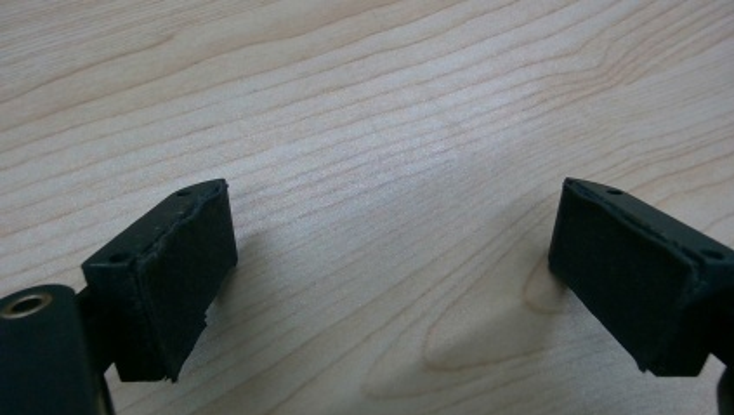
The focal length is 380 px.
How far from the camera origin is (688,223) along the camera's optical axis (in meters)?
0.102

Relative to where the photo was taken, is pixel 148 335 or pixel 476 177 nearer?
pixel 148 335

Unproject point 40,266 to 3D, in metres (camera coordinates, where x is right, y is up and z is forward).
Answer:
(-0.086, -0.016, 0.098)

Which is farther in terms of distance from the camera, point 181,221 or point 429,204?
point 429,204

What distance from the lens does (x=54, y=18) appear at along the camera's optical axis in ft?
0.433

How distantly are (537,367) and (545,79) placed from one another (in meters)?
0.089

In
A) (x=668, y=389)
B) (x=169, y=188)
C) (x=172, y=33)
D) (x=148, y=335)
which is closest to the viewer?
(x=148, y=335)

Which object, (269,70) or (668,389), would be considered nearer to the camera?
(668,389)

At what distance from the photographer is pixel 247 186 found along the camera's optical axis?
10.7 centimetres

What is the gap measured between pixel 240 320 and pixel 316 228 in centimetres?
3.0

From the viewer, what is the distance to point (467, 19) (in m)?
0.134

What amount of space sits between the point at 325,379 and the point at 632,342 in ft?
0.207

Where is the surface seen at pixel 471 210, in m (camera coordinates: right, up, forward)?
(0.029, -0.001, 0.105)

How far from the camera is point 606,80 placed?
12.3 centimetres

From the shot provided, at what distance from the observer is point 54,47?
0.127m

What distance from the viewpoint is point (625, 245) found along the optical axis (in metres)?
0.067

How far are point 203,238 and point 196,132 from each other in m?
0.049

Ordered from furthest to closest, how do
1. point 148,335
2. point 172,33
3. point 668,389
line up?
point 172,33, point 668,389, point 148,335

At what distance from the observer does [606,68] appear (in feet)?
0.410

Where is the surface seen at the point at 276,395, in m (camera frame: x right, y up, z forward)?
(-0.021, -0.043, 0.087)

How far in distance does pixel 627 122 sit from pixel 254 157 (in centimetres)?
11.5

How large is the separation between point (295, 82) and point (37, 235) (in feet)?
0.277

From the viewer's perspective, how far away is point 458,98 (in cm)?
11.9
